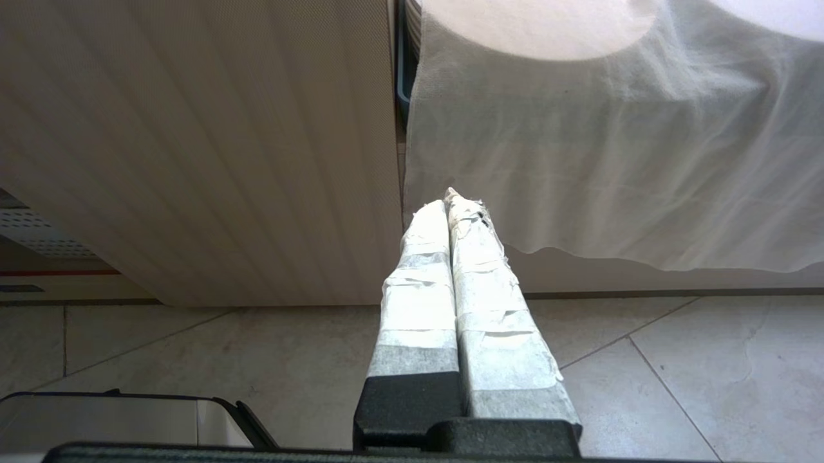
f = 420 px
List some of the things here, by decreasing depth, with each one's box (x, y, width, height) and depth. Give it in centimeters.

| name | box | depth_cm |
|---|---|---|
| white perforated basket | [0, 208, 96, 51] | 61.0 |
| white sheer cloth | [404, 0, 420, 271] | 37.2 |
| beige ribbed cabinet | [0, 0, 401, 306] | 37.0 |

